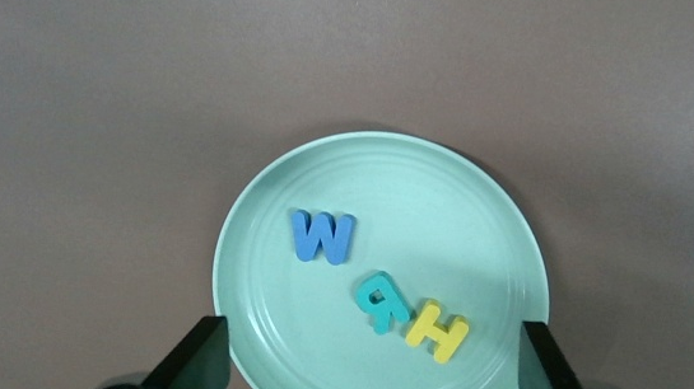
1. From the camera's view, which way would the blue letter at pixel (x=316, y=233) have to be slid to move it away from the gripper, right or left?
left
2. Suppose a hand presses on the camera-view left side of the blue letter and shoves it sideways; will the blue letter go away from the gripper or toward the gripper?
toward the gripper
